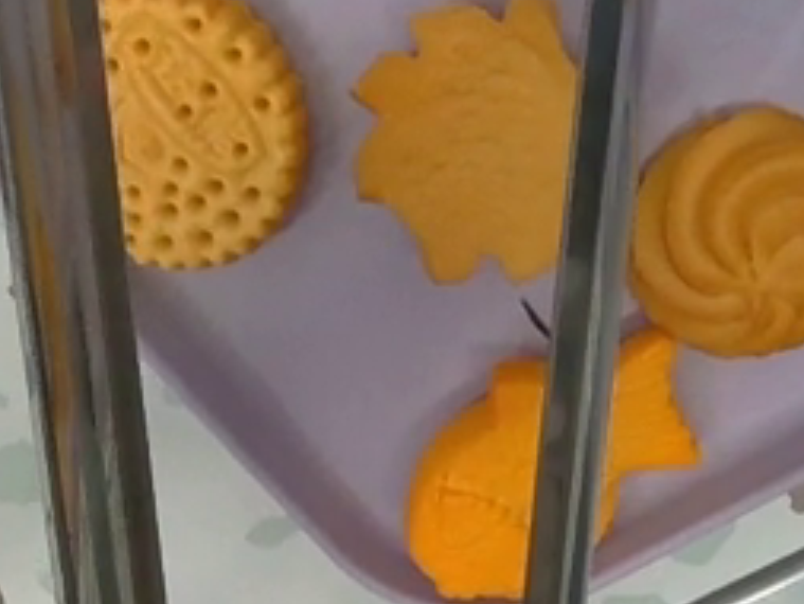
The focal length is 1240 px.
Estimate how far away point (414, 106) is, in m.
0.189
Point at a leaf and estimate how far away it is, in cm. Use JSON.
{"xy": [471, 135], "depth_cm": 19.0}
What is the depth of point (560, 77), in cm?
18.3
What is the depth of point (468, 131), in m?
0.190
